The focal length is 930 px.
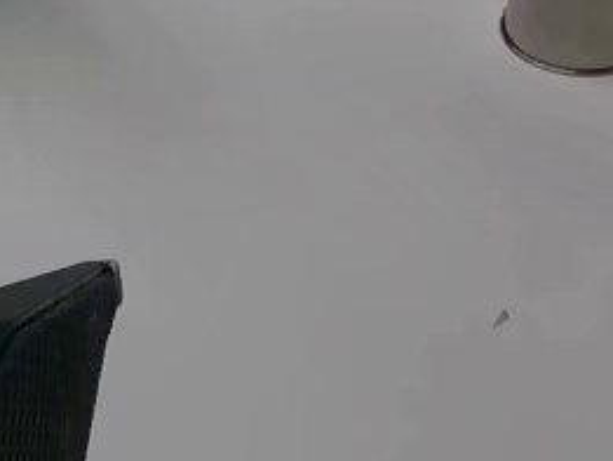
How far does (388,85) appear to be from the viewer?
1.032 ft

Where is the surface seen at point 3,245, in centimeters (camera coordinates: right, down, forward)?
(-9.0, 0.4, 28.0)

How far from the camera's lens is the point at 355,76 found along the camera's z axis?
1.047 ft

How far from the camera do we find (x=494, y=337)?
23.4 centimetres

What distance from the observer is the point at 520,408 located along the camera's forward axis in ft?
0.712

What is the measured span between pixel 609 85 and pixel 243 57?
0.128 m

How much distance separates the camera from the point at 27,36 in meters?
0.357

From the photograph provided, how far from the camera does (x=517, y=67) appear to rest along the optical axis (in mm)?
317

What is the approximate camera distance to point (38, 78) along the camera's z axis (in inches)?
13.29

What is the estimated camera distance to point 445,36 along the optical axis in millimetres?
333

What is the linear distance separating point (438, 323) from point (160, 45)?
16.4cm

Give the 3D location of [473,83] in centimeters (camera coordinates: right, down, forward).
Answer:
(5.7, -5.0, 31.2)

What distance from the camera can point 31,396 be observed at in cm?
7.8

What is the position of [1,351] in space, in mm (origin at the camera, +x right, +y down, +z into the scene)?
(-24, 9, 74)
